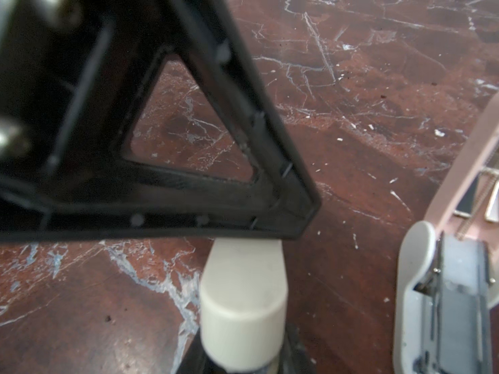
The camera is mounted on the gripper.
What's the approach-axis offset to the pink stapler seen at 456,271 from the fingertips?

5 mm

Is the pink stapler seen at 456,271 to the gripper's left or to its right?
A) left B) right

B

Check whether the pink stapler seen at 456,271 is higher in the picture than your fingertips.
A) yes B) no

A

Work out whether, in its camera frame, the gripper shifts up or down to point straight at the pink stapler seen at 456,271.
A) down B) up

B

